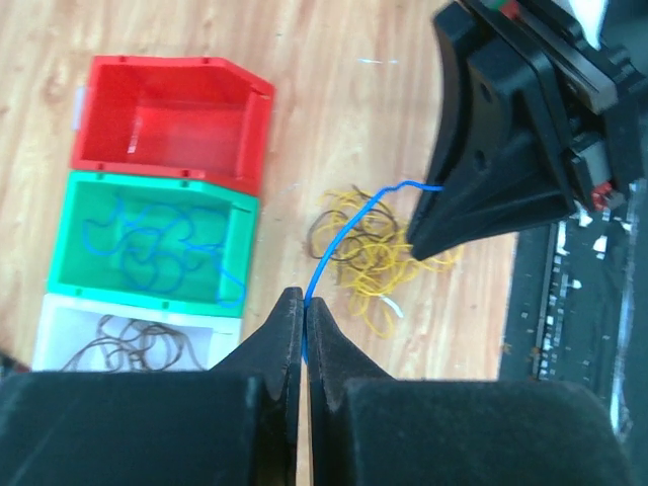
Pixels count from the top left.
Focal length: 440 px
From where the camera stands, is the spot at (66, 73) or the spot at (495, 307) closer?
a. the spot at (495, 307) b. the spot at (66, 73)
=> a
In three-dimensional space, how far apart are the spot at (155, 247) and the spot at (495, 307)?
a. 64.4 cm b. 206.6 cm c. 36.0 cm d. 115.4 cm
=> c
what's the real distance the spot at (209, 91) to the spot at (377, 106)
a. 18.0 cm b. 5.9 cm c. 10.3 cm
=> a
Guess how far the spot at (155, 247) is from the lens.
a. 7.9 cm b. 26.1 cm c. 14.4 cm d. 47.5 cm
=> d
